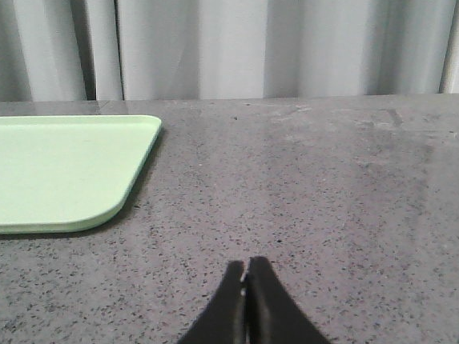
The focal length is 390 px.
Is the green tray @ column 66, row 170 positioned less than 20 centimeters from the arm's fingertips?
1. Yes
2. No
2. No
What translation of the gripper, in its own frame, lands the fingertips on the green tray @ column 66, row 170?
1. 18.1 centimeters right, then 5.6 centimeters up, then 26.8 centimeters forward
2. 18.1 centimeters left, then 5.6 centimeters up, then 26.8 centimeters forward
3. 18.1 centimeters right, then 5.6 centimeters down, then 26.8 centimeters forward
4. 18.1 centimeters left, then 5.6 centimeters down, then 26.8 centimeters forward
4. 18.1 centimeters left, then 5.6 centimeters down, then 26.8 centimeters forward
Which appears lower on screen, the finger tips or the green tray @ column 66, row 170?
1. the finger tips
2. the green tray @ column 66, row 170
1. the finger tips
